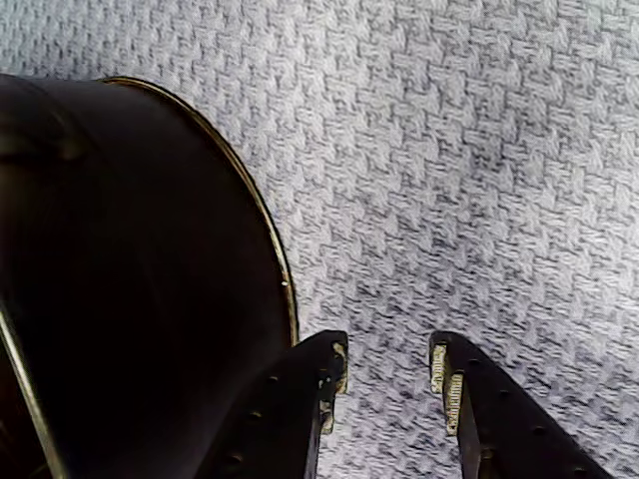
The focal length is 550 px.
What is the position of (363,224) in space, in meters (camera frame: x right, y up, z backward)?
(0.001, 0.003, -0.135)

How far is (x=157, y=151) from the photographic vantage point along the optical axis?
4.73 inches

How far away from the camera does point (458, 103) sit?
0.378ft

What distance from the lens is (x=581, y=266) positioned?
0.11 metres

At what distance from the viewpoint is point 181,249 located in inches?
4.51

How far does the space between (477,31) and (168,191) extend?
7.7 cm

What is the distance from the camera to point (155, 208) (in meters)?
0.11

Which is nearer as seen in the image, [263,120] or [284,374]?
[284,374]

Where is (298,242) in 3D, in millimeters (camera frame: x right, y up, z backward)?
(-16, -2, -146)

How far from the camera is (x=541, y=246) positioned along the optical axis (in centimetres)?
11.4

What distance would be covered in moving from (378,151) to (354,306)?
1.64 inches

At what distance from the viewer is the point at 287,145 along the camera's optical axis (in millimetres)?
138

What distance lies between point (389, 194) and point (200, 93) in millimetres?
61

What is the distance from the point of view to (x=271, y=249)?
147 mm

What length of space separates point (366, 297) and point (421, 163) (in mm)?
38

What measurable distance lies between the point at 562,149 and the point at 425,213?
0.119ft

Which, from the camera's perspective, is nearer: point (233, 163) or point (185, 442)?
point (185, 442)

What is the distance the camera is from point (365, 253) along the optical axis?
13.7 cm

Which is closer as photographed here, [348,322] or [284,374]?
[284,374]

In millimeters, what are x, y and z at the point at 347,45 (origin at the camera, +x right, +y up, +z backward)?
(-3, 45, -122)
